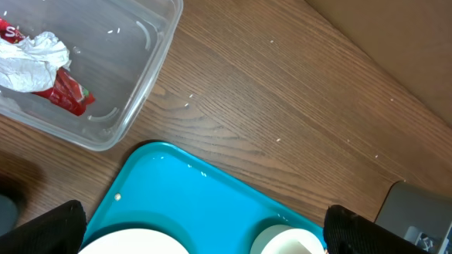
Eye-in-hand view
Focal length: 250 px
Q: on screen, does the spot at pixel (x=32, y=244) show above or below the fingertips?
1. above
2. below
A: 2. below
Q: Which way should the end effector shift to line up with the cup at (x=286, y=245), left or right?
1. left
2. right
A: 2. right
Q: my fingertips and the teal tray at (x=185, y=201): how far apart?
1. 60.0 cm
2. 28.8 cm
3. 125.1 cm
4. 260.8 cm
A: 2. 28.8 cm
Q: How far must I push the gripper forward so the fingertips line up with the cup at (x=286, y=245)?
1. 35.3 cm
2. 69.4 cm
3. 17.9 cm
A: 3. 17.9 cm
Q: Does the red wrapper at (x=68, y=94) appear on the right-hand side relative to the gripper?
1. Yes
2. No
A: 2. No
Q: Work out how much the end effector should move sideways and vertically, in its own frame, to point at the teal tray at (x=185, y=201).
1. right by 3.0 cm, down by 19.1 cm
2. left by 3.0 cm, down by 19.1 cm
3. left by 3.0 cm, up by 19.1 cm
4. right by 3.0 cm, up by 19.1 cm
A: 2. left by 3.0 cm, down by 19.1 cm
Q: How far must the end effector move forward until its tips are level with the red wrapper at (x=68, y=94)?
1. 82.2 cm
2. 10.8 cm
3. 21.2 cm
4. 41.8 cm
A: 3. 21.2 cm
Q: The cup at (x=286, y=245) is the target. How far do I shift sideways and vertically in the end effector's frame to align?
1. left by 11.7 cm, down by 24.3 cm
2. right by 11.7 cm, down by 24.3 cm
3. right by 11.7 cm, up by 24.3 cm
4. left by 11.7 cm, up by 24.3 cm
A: 2. right by 11.7 cm, down by 24.3 cm
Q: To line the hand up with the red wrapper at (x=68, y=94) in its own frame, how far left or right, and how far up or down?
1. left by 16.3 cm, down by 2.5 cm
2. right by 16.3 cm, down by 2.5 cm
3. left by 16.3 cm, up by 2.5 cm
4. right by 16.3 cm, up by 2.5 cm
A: 1. left by 16.3 cm, down by 2.5 cm
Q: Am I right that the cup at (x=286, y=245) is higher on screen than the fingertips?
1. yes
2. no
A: 2. no
